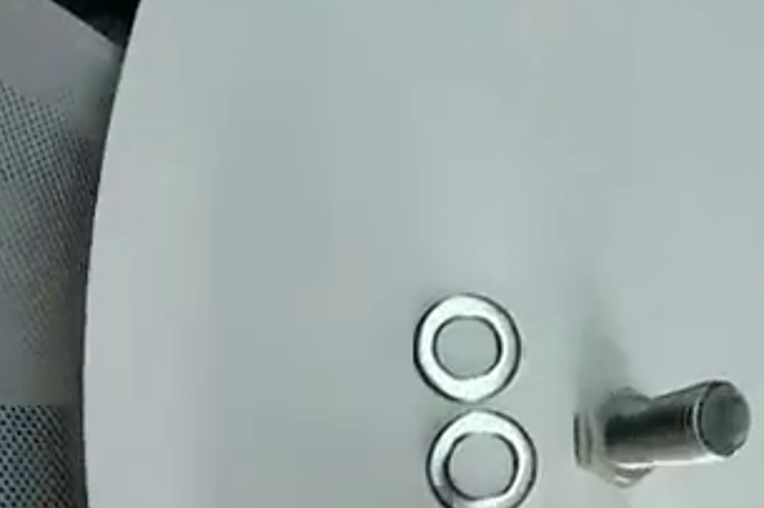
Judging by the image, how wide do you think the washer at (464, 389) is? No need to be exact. about 4 cm
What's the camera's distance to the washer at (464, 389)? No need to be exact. about 17 cm
